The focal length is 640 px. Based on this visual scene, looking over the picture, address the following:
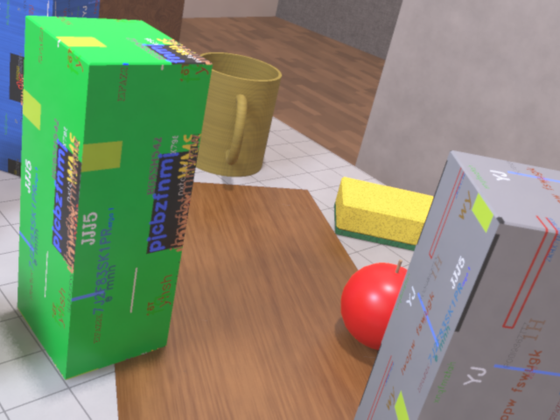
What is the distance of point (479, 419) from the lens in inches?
11.05

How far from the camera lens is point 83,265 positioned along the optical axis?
34.9 cm

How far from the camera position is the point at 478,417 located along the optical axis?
0.919 feet

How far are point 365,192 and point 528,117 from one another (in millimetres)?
401

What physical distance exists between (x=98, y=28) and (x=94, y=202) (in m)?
0.10

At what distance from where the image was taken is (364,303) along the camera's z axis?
44.2 centimetres

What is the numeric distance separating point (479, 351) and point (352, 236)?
35.1cm

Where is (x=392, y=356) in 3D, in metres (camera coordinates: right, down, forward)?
(0.057, 0.074, 0.325)

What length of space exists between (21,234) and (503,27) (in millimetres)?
750

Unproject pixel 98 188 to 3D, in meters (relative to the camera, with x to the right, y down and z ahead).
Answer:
(-0.093, -0.011, 0.331)

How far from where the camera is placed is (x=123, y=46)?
32.9 cm

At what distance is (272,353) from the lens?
442mm

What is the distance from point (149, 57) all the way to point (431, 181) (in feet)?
2.58

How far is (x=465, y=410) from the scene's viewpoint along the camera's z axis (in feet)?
0.91

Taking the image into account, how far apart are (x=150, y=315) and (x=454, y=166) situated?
0.21m

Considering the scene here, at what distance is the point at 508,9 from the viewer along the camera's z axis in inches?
35.38

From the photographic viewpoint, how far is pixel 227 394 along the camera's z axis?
400 mm

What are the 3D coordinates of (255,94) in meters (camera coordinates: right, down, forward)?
(-0.024, -0.114, 0.639)
